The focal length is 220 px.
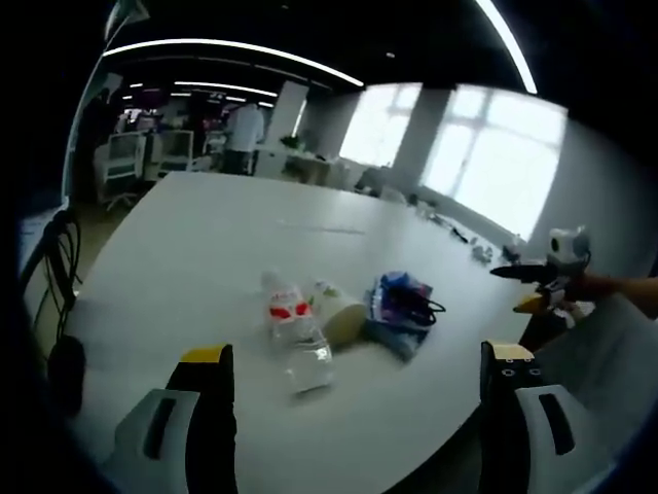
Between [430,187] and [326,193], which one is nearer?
[326,193]

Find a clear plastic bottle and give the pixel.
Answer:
(294, 332)

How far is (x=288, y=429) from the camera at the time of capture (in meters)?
0.153

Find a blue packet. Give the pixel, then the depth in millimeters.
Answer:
(396, 309), 359 millimeters

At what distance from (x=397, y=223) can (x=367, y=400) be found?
2.813 feet

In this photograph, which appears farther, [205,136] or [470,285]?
[205,136]

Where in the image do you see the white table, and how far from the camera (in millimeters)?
(206, 247), 361 millimeters

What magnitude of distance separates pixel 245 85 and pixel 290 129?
1.809 metres

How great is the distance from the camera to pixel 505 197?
199.5 centimetres

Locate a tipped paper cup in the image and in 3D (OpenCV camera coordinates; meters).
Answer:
(341, 316), at (-0.010, 0.076, 0.257)

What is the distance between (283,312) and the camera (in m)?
0.229

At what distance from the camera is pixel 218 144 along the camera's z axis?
240.5 centimetres

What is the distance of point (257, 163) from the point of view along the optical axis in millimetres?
2703

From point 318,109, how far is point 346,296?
6.382m

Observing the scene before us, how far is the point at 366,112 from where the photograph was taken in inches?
152.15

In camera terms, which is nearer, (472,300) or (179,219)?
(179,219)

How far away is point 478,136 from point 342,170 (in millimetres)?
2162

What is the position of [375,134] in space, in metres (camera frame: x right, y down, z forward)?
(0.482, -2.260, 3.682)

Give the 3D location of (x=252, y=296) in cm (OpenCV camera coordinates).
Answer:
(-14.8, 6.5, 30.2)

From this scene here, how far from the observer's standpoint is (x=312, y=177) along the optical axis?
364.8 centimetres

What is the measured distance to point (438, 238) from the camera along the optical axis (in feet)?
3.383
